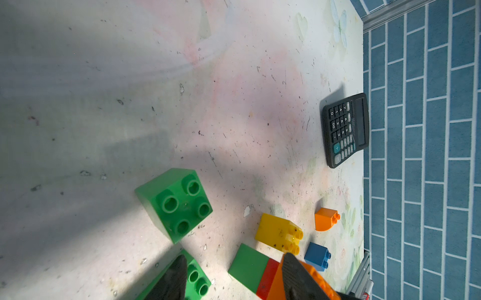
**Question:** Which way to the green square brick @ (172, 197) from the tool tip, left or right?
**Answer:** left

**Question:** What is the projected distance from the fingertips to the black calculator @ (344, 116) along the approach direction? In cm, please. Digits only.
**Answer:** 28.4

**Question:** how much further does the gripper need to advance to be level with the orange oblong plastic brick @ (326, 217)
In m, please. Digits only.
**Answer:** 0.160

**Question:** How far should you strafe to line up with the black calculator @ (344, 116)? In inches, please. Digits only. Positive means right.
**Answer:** +8.9

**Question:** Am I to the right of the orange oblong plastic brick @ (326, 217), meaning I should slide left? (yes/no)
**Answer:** no

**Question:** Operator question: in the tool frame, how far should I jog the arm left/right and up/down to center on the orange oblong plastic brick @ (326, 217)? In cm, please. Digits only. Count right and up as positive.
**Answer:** +16.2, -12.9

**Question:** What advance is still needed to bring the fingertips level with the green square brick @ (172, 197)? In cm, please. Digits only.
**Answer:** 1.5

